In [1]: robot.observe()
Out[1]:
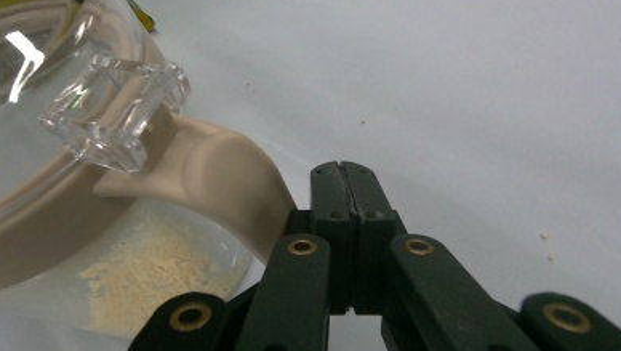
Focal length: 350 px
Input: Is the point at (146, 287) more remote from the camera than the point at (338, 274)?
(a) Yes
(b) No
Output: a
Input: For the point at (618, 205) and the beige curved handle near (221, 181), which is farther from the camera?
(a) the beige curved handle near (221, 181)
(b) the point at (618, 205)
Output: b
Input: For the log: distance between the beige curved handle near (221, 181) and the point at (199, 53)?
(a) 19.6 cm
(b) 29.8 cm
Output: a
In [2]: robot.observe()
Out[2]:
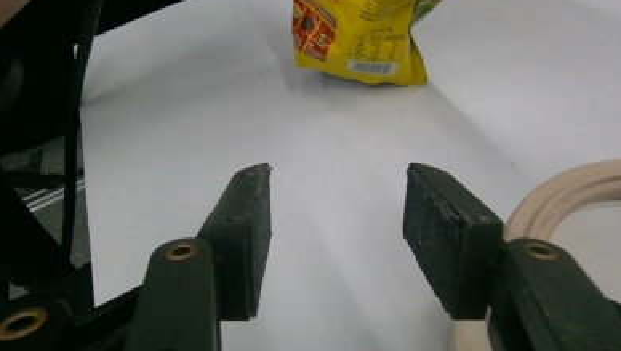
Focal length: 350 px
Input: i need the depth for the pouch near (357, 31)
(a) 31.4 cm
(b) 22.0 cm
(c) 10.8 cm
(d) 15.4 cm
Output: b
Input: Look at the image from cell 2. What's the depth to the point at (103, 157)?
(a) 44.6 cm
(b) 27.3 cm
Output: b
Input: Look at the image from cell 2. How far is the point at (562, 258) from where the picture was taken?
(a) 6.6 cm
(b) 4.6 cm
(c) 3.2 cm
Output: a
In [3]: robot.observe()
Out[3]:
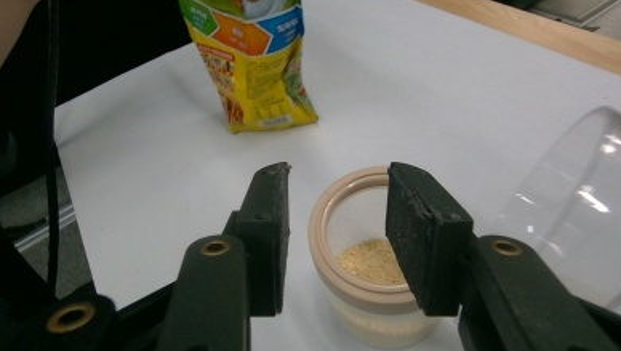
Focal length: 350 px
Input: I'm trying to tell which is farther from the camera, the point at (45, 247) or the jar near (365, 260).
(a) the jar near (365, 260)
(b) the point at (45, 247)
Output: b
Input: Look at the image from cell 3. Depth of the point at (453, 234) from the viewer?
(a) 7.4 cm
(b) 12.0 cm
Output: a
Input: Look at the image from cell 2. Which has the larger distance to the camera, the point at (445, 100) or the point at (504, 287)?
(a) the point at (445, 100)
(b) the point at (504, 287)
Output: a
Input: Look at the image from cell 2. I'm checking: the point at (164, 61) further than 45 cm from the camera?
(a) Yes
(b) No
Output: b
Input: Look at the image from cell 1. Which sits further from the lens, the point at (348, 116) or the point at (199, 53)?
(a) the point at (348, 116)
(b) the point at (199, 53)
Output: b
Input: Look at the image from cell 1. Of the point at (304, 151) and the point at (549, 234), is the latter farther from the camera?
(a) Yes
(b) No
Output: b
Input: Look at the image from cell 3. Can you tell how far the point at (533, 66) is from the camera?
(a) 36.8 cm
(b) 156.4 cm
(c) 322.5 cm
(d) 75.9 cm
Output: a
